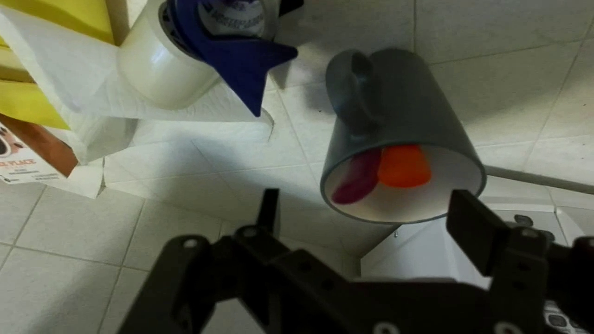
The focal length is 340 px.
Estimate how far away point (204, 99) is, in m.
0.253
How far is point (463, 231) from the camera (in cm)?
14.7
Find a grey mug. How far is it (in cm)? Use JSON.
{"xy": [413, 102], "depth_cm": 18.9}
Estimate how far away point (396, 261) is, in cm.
44.0
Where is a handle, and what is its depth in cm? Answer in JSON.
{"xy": [344, 93], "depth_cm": 16.9}
